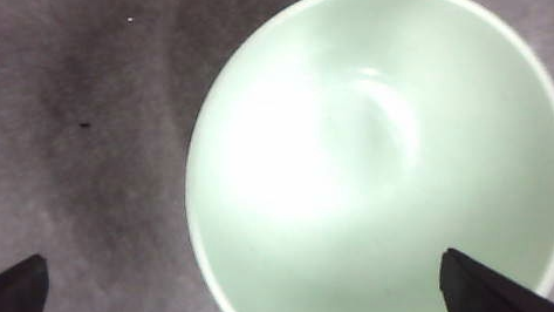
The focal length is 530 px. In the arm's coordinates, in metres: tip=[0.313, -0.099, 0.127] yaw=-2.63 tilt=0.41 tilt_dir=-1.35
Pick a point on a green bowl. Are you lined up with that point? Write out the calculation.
Green bowl: at (381, 180)
Going straight down, the gripper lands at: (227, 230)
Error right in the image: about 0.071 m
Error up in the image: about 0.015 m
Image right, in the arm's axes = (cos(yaw), sin(yaw)) = (cos(-2.63), sin(-2.63)) = (-0.872, -0.490)
Image up, in the arm's axes = (-sin(yaw), cos(yaw)) = (0.490, -0.872)
Move = error right * image right + error up * image up = 0.071 * (-0.872, -0.490) + 0.015 * (0.490, -0.872) = (-0.055, -0.048) m
New position = tip + move = (0.313, -0.099) + (-0.055, -0.048) = (0.258, -0.147) m
Distance to move = sqrt((-0.055)^2 + (-0.048)^2) = 0.073 m
Lined up (within 0.02 m)? 0.073 >= 0.02, so no
